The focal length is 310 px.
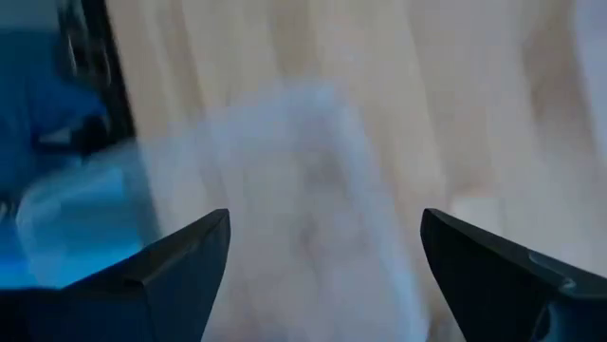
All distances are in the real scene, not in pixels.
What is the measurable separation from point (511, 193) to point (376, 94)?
0.556ft

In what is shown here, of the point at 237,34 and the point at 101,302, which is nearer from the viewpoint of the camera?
the point at 101,302

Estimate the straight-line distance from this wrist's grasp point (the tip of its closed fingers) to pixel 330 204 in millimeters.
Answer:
230

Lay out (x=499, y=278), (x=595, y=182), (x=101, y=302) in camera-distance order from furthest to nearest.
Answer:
1. (x=595, y=182)
2. (x=499, y=278)
3. (x=101, y=302)

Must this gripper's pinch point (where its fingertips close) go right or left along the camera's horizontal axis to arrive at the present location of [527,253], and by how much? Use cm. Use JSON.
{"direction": "right", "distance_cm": 4.3}

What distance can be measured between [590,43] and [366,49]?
206 mm

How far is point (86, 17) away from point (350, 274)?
417 mm

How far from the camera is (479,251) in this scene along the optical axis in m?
0.08

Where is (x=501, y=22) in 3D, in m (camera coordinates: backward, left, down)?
(-0.298, -0.194, -0.146)

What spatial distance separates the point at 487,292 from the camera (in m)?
0.08

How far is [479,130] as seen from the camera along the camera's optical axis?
30.8 cm

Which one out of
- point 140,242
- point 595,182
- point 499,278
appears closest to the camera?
point 499,278

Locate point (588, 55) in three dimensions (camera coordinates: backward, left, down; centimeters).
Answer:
(-28.7, -26.9, -10.9)

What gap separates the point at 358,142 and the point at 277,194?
0.11m

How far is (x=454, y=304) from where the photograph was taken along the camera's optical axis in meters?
0.09

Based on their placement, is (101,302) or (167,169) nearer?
(101,302)

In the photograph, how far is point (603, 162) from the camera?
0.29m

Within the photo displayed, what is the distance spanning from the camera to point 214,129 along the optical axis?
1.163ft

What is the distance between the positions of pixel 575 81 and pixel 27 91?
55.0 cm

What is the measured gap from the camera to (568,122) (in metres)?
0.29

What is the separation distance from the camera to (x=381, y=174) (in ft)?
1.07

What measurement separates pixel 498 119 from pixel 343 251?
8.20 inches

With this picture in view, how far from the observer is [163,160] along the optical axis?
36.8 cm

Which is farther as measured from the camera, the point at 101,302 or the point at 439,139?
the point at 439,139

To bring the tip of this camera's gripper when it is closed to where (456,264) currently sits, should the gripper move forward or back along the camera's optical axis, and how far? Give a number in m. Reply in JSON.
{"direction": "back", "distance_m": 0.021}

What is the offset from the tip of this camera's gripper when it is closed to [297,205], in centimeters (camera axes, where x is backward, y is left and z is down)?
(-23.4, 1.7, 1.9)

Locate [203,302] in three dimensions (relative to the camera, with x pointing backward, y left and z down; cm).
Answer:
(-8.2, 2.7, 3.5)
